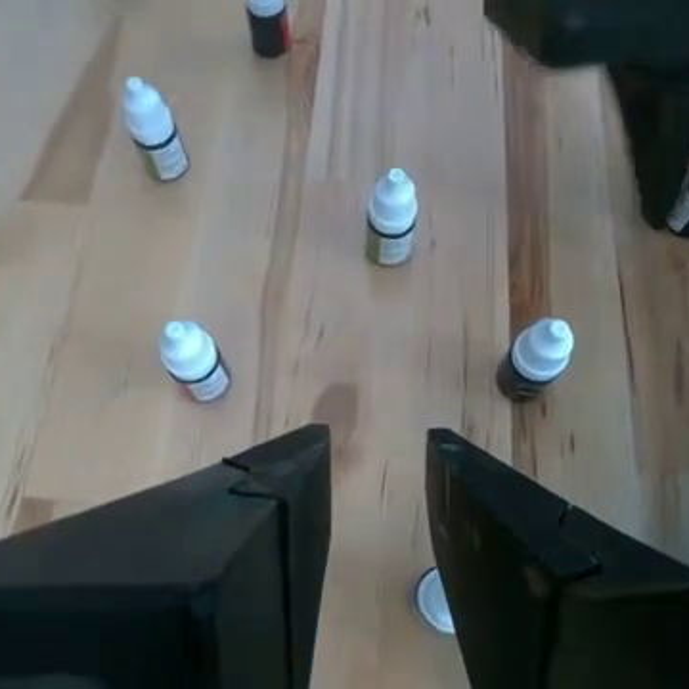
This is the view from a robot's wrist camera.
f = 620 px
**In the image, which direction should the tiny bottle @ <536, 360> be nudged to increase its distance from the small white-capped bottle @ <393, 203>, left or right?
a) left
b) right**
b

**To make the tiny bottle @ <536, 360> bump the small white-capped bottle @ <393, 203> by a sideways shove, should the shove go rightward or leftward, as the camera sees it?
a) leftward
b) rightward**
a

